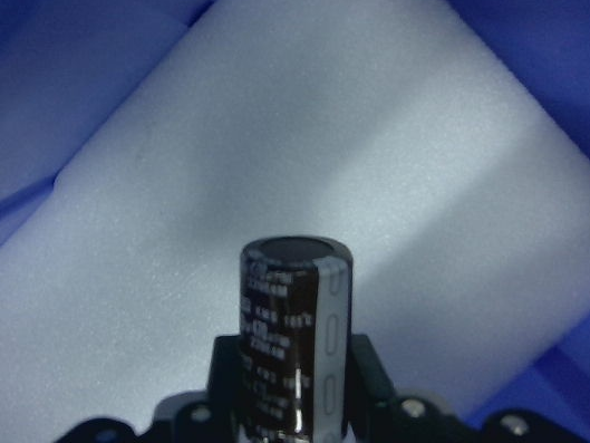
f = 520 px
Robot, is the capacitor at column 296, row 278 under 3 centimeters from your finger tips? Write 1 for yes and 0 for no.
0

